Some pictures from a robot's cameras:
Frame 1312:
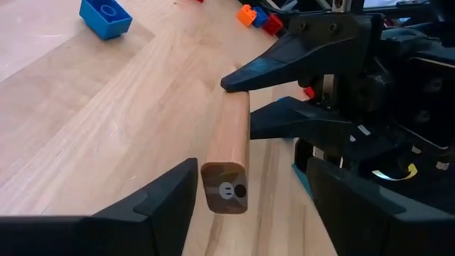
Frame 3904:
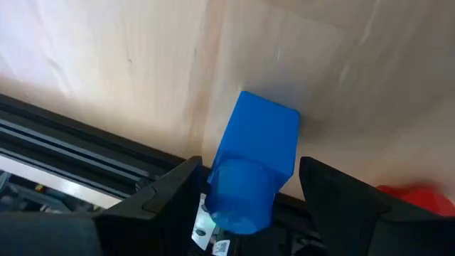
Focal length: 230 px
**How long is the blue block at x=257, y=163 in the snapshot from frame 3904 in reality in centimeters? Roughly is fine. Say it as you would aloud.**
Six centimetres

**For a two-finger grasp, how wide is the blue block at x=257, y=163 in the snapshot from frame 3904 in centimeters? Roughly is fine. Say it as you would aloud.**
Three centimetres

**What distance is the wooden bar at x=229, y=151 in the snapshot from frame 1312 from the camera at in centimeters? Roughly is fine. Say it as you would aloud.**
Nine centimetres

